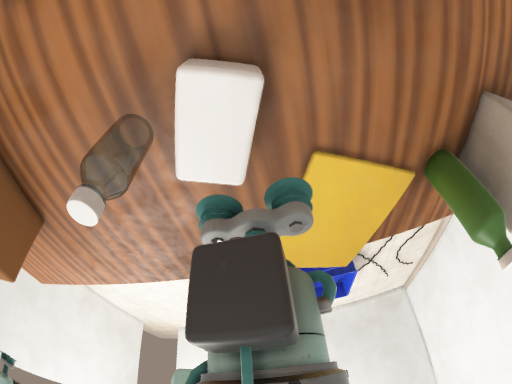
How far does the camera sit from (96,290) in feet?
7.947

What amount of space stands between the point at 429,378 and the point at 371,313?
146.7 centimetres

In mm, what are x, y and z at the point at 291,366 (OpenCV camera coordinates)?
(12, 58, 61)

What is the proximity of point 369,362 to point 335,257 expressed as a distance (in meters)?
3.235

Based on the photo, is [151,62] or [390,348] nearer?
[151,62]

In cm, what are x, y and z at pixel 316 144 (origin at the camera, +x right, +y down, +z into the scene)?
(7.9, -6.2, 28.9)

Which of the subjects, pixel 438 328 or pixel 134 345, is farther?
pixel 134 345

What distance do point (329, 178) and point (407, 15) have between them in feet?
0.809

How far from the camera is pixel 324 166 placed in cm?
30.1

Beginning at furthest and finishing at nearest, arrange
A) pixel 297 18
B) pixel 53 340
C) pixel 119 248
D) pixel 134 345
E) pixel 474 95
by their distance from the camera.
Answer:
pixel 134 345 → pixel 53 340 → pixel 119 248 → pixel 474 95 → pixel 297 18

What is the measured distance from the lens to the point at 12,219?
25.4 centimetres

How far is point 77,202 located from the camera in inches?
5.63

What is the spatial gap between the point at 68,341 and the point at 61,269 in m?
2.551

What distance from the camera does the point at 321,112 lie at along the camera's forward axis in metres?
0.259

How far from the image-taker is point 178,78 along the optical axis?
177 mm

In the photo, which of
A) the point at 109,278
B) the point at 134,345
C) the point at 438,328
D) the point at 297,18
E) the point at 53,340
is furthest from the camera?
the point at 134,345

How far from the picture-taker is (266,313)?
0.182 ft

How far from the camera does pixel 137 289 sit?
2338 millimetres

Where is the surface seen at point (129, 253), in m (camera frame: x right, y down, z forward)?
(-0.266, 0.129, 0.424)

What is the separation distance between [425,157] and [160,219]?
458 mm

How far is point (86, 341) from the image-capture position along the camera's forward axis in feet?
6.366

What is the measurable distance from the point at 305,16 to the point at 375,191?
10.88 inches

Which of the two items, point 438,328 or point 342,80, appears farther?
point 438,328
